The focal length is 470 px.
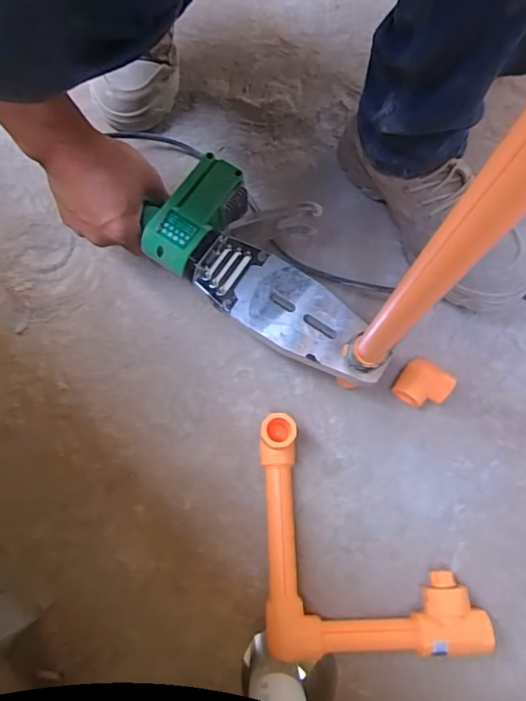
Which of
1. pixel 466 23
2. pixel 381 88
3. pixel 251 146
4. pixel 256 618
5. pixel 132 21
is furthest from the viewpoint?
pixel 251 146

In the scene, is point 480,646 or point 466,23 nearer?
point 466,23

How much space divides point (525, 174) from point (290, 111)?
51.4 centimetres

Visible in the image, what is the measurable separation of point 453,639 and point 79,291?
1.666 feet

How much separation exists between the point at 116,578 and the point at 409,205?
474 millimetres

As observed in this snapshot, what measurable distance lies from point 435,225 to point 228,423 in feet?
0.979

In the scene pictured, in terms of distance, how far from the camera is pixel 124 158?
0.424 metres

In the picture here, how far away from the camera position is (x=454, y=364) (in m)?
0.521

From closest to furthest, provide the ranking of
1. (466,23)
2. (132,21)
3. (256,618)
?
(132,21)
(466,23)
(256,618)

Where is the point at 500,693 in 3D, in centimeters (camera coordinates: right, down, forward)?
(22.2, 32.1, 44.0)

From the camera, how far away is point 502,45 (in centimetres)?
26.8

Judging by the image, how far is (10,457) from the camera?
0.468 meters

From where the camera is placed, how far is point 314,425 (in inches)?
19.80

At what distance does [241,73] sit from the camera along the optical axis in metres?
0.619

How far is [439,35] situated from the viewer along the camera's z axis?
29.3 centimetres

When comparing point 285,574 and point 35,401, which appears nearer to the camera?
point 285,574

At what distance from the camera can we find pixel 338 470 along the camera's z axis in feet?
1.630

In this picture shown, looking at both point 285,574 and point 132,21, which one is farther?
point 285,574

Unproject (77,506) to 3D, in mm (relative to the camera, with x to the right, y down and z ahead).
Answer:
(-185, 157, 471)

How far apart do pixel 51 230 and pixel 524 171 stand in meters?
0.523

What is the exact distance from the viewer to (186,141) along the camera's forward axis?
58.7cm

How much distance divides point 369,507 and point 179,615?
211 millimetres

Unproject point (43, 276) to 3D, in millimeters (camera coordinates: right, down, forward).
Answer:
(-250, -84, 536)
